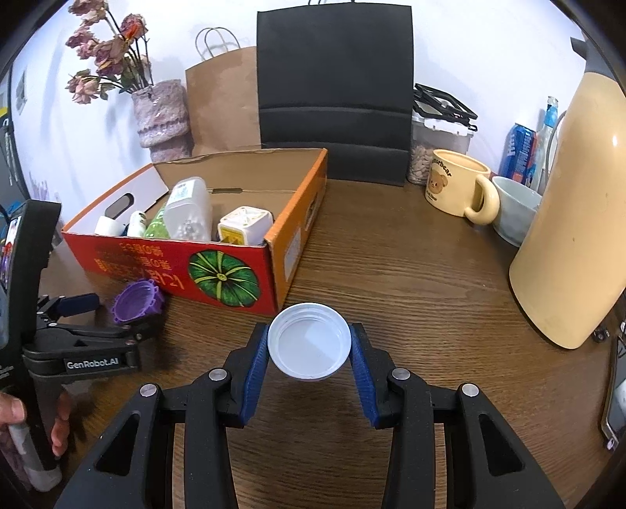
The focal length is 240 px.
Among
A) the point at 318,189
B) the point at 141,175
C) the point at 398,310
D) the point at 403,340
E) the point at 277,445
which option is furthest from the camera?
the point at 141,175

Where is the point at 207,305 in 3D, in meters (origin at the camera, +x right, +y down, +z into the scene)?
(-0.088, 0.034, 0.192)

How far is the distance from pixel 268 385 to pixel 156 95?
565 millimetres

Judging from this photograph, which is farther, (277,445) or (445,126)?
(445,126)

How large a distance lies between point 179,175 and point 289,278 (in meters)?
0.324

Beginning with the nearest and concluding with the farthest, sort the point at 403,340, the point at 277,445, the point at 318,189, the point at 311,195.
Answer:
the point at 277,445, the point at 403,340, the point at 311,195, the point at 318,189

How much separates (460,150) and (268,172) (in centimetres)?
31.8

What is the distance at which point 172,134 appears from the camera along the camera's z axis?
40.8 centimetres

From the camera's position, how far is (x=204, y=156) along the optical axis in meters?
0.332

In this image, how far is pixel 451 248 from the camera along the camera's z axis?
0.242 metres

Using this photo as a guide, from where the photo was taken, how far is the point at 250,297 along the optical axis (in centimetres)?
16.9

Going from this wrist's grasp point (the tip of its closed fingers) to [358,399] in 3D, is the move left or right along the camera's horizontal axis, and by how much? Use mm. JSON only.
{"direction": "right", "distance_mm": 29}

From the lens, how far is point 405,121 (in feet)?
0.983

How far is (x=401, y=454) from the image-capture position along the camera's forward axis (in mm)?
41

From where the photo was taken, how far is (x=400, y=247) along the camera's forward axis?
245mm

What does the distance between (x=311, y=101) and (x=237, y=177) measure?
17.2 cm

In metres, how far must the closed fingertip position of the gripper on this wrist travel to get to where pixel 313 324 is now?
0.014

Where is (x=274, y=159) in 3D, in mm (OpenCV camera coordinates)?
(-50, -151, 319)

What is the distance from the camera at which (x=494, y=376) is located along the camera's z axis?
0.127 meters

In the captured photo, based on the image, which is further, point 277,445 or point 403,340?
point 403,340

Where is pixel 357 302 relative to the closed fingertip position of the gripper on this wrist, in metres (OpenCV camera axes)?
(0.038, -0.006, 0.063)

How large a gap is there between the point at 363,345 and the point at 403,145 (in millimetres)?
345

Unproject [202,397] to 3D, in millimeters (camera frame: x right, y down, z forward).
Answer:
(-33, 41, 61)

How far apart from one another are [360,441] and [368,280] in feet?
0.448

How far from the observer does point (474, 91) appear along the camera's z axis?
0.971 feet

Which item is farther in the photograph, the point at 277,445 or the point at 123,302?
the point at 123,302

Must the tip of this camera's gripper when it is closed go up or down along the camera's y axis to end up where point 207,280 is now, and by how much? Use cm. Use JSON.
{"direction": "up", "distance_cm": 2.5}
